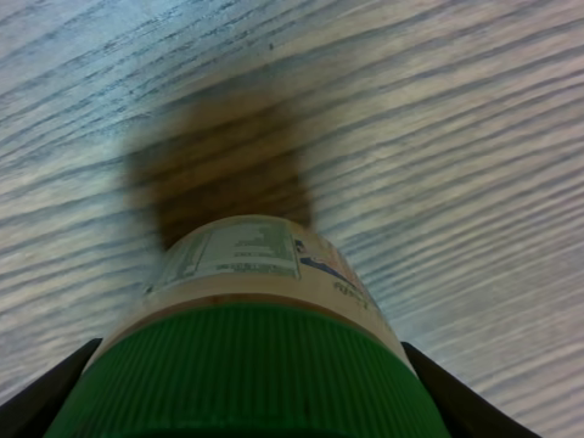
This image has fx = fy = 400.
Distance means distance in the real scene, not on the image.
Q1. Please determine how far apart the point at (571,251) and the point at (259,203) are.
A1. Just about 5 inches.

Q2. The point at (259,203) is less than 4 inches from camera, true? Reply YES or NO.
A2. NO

Q3. If you stretched a string from the point at (521,84) straight to the point at (4,139), how long would it be?
A3. That's roughly 7 inches.

Q4. Camera distance of the point at (4,139)?
A4. Estimated at 4 inches.

Q5. How far does the camera sit from the point at (521,84)?
A5. Roughly 6 inches.

Q6. How far is the point at (305,270) located from the point at (305,84)?
A6. 3 inches

Q7. What's the camera's distance to the point at (76,177)?
A7. Approximately 5 inches.

Q8. is the point at (571,251) closer than 20 inches to the camera
Reply YES or NO.
A8. YES

